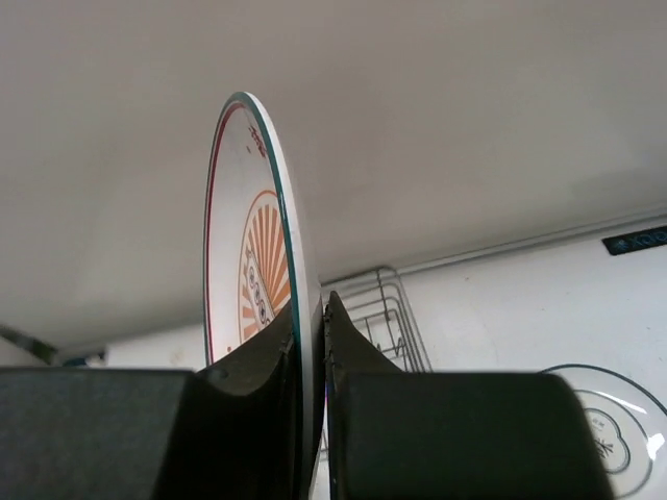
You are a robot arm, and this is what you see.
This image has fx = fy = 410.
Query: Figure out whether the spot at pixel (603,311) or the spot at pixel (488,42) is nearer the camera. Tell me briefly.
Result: The spot at pixel (488,42) is closer.
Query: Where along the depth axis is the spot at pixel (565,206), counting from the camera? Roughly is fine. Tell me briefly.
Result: That's 61 centimetres.
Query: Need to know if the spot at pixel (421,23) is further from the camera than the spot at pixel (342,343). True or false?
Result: true
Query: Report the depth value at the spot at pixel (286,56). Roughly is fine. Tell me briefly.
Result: I'd say 40 centimetres.
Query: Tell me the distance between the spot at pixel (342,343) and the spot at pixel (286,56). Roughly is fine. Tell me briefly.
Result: Estimated: 38 centimetres.
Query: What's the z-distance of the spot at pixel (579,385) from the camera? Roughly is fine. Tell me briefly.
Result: I'd say 51 centimetres.
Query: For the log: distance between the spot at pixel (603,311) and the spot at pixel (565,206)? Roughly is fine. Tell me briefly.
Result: It's about 16 centimetres.
